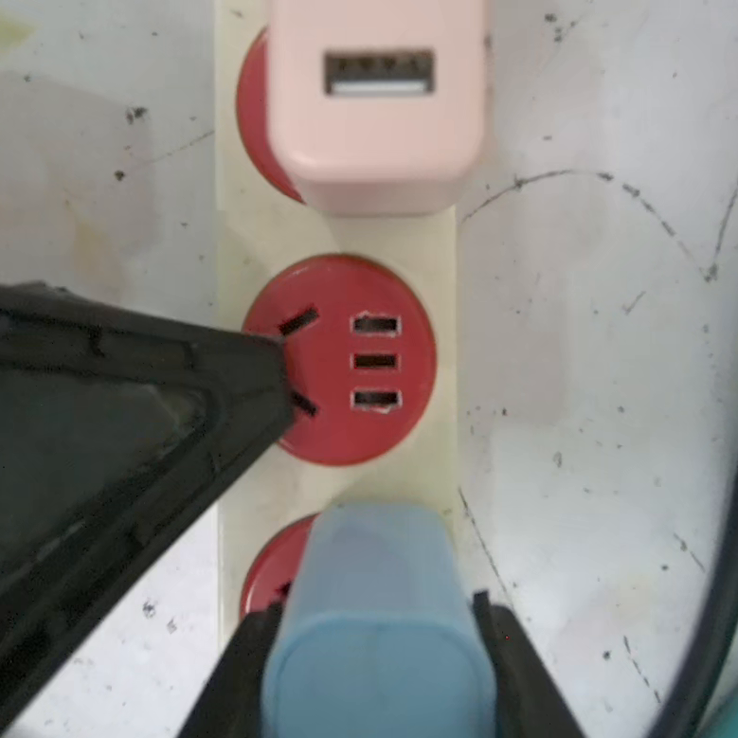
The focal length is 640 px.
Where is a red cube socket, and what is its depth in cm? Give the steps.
Pixel: (349, 323)
Edge pixels: (314, 257), (380, 454)
Apparent span = √((380 - 314)² + (454 - 257)²) = 208 px
Physical span ≈ 3.6 cm
Distance from the camera = focal length · physical span / apparent span = 640 · 3.6 / 208 = 11.1 cm
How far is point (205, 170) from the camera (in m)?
0.147
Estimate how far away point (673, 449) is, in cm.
14.9
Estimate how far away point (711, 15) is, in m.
0.149
